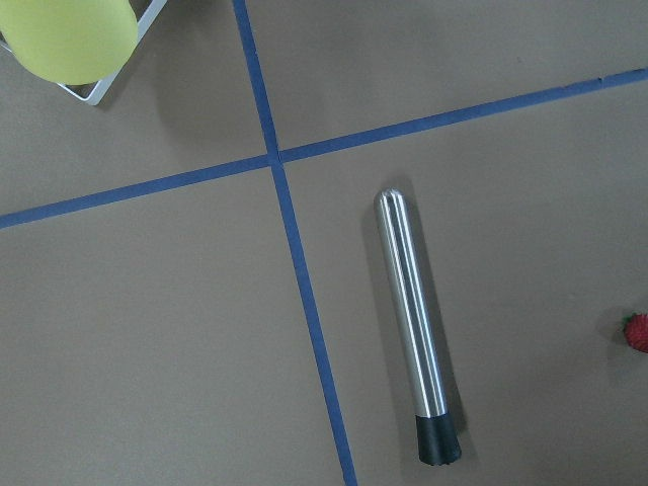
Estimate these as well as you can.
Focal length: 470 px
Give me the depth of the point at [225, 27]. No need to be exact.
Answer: about 37cm
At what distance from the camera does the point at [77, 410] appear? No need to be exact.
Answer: about 37cm
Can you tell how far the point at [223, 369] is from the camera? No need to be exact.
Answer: about 37cm
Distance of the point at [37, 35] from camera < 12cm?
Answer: no
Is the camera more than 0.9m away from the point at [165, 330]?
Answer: no
